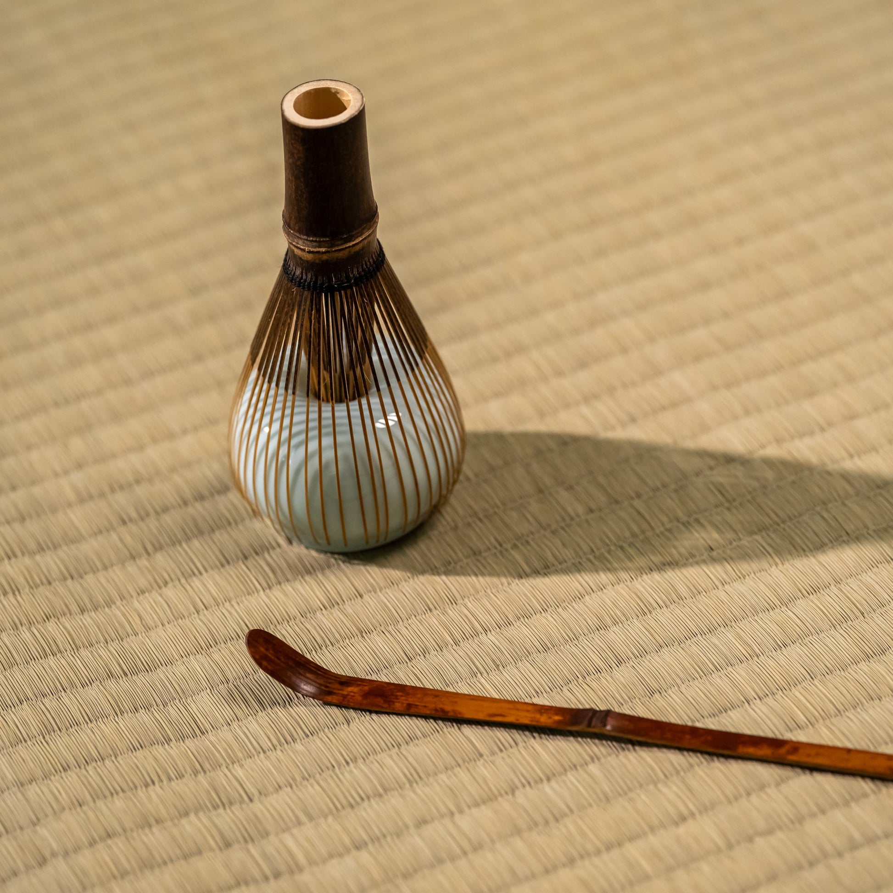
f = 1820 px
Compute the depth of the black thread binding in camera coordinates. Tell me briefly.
The depth is 0.449 metres.
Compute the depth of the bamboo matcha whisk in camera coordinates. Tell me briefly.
The depth is 0.460 metres.
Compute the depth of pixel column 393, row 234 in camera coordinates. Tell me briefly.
The depth is 0.602 metres.
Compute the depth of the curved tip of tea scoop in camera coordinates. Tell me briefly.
The depth is 0.478 metres.
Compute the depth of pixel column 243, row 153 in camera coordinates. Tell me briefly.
The depth is 0.632 metres.
